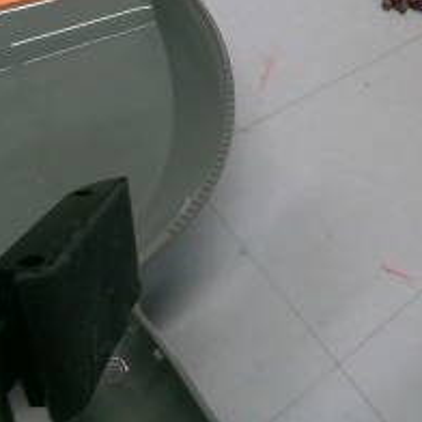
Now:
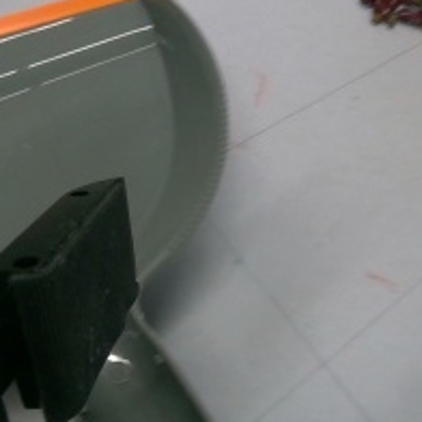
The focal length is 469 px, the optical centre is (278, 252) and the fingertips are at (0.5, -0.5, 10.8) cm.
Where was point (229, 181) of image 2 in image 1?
[233, 167]
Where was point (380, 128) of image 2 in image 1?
[393, 115]
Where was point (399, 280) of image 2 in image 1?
[417, 275]
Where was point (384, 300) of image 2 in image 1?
[401, 296]
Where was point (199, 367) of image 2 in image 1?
[202, 366]
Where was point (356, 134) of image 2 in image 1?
[368, 121]
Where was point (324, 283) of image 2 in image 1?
[336, 276]
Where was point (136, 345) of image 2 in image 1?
[134, 341]
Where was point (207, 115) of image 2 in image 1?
[210, 101]
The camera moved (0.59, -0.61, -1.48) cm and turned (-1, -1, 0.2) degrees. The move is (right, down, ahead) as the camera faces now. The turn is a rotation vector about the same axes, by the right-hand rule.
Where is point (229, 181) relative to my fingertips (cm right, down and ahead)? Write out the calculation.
In image 1: (233, 167)
Lens distortion: small
Corrected for the turn = (233, 167) rotated by (1, 1, -0.2) degrees = (241, 159)
Parallax in y = 159 - 181 = -22 px
Pixels from centre = 159 - 252 = -93 px
Depth = (focal length * move down - pixels from centre * move ahead) / parallax = (469 * (-0.61) - (-93) * (-1.48)) / (-22) = (-286.09 - 137.64) / (-22) = -423.73 / (-22) = 19.3 cm
Right of the camera = (x - centre x) * depth / focal length = (229 - 278) * 19.3 / 469 = -2.0 cm
Down from the camera = (y - centre y) * depth / focal length = (181 - 252) * 19.3 / 469 = -2.9 cm
From the fingertips = (right, down, depth) - fingertips = (-2.0, -2.9, 19.3) - (0.5, -0.5, 10.8) = (-2.5, -2.4, 8.5) cm
Between the fingers? no
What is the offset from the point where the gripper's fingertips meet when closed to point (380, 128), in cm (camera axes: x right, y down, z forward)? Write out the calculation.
In image 1: (393, 115)
Lens distortion: small
Corrected for the turn = (393, 115) rotated by (1, 1, -0.2) degrees = (402, 105)
Parallax in y = 105 - 128 = -23 px
Pixels from centre = 105 - 252 = -147 px
Depth = (focal length * move down - pixels from centre * move ahead) / parallax = (469 * (-0.61) - (-147) * (-1.48)) / (-23) = (-286.09 - 217.56) / (-23) = -503.65 / (-23) = 21.9 cm
Right of the camera = (x - centre x) * depth / focal length = (380 - 278) * 21.9 / 469 = 4.8 cm
Down from the camera = (y - centre y) * depth / focal length = (128 - 252) * 21.9 / 469 = -5.8 cm
From the fingertips = (right, down, depth) - fingertips = (4.8, -5.8, 21.9) - (0.5, -0.5, 10.8) = (4.3, -5.3, 11.1) cm
Between the fingers? no
